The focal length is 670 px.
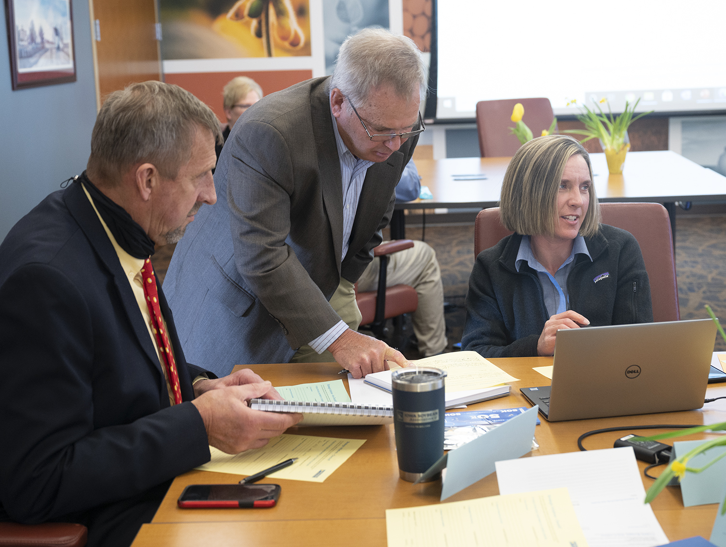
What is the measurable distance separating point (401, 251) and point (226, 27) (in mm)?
3509

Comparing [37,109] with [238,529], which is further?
[37,109]

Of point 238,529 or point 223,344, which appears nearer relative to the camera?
point 238,529

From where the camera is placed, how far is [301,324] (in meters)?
1.51

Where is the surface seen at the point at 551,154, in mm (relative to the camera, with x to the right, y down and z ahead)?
(502, -317, 1795)

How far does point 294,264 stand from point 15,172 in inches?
78.7

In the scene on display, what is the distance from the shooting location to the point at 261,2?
552 centimetres

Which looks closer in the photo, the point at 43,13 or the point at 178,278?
the point at 178,278

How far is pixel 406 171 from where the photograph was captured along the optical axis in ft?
9.53

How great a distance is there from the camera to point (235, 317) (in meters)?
1.73

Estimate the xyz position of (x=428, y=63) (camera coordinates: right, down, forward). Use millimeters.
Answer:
(550, -1764, 5645)

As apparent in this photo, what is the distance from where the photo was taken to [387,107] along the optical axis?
1450 millimetres

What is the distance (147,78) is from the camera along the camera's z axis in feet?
17.0

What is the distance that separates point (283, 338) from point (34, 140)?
2.12 meters

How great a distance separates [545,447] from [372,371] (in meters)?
0.42

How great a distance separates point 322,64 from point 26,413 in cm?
516

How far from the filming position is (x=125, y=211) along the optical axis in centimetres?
113

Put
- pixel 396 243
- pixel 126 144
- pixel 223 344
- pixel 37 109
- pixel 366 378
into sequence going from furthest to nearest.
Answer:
pixel 37 109 > pixel 396 243 > pixel 223 344 > pixel 366 378 > pixel 126 144

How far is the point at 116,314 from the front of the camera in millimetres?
1096

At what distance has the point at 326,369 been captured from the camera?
149cm

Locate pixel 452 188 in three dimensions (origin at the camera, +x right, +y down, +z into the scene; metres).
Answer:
(0.45, -0.42, 3.35)

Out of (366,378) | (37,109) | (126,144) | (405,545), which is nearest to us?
(405,545)

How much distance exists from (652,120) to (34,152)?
4.84 meters
